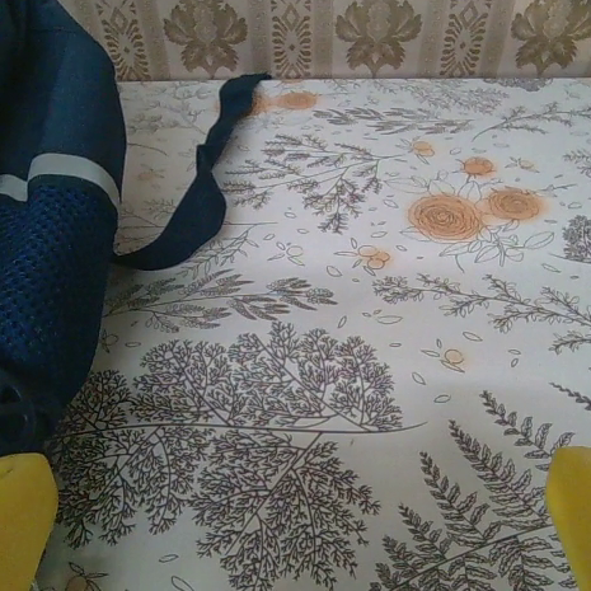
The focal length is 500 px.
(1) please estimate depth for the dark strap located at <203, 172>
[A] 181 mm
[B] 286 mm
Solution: [B]
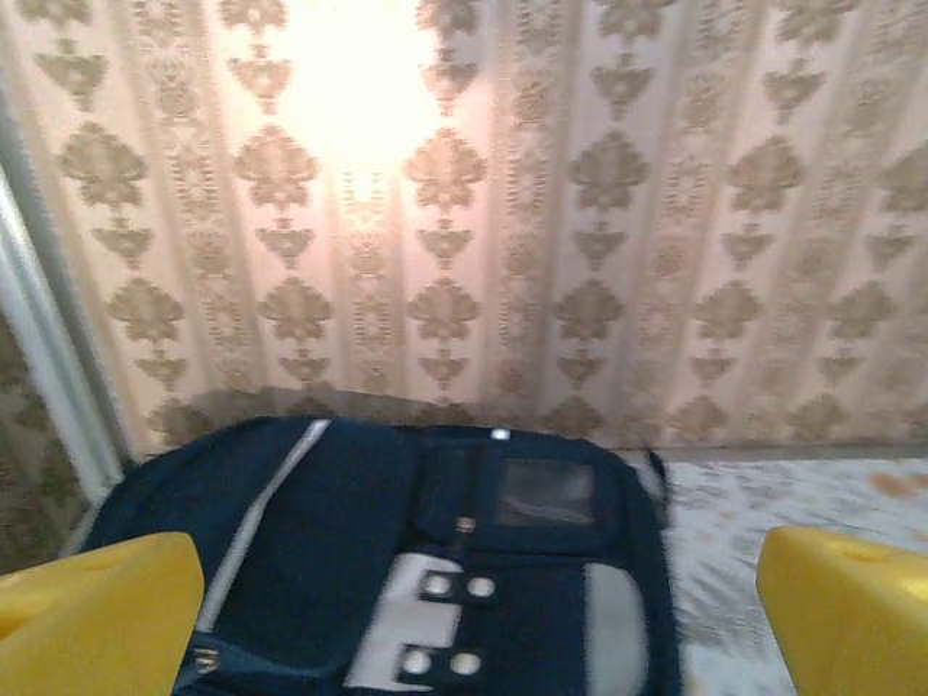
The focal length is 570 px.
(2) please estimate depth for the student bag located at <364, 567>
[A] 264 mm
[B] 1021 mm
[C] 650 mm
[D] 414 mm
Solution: [D]
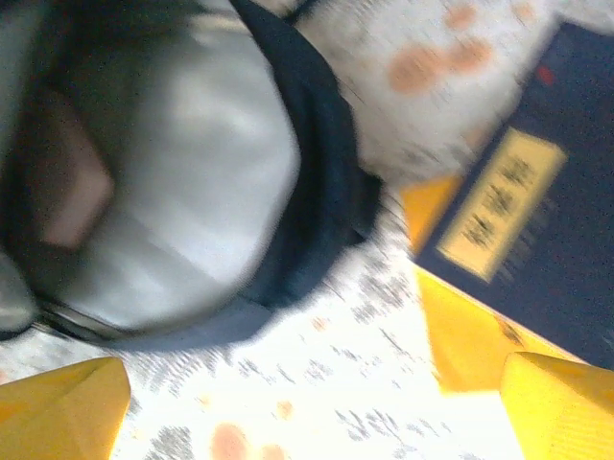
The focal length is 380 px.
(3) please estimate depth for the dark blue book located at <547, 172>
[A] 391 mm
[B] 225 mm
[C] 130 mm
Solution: [B]
